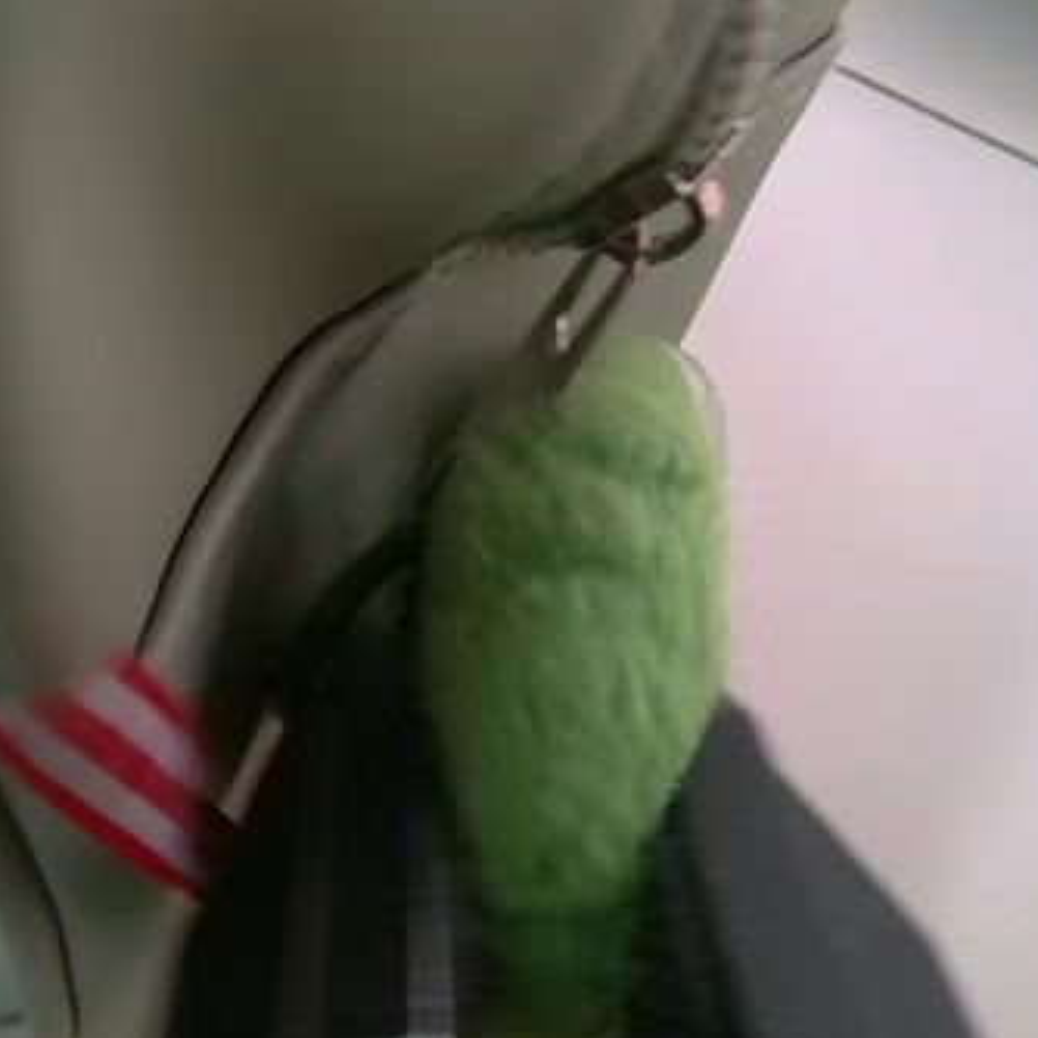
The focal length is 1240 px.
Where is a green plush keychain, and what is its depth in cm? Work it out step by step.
Pixel: (573, 607)
Opposite edges: (430, 708), (713, 708)
Apparent span = 713 − 430 = 283 px
Actual span ≈ 1.6 cm
Depth = focal length × actual span ÷ apparent span = 1240 × 1.6 ÷ 283 = 7.0 cm
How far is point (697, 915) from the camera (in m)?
0.062
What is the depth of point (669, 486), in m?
0.073
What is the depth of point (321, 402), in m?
0.069
